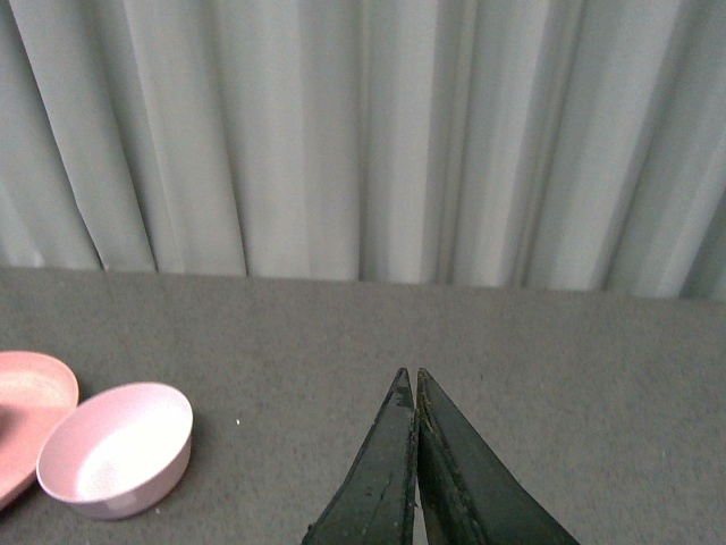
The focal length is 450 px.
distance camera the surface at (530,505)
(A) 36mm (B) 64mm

(B) 64mm

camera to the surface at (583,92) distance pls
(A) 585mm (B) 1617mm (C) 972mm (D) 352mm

(A) 585mm

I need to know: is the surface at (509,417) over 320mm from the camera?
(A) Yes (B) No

(A) Yes

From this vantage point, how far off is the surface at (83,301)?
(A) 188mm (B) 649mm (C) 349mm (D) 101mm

(B) 649mm

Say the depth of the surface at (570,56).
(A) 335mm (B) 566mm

(B) 566mm

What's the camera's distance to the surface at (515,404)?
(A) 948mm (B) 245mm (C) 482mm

(C) 482mm

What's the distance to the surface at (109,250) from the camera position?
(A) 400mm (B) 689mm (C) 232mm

(B) 689mm

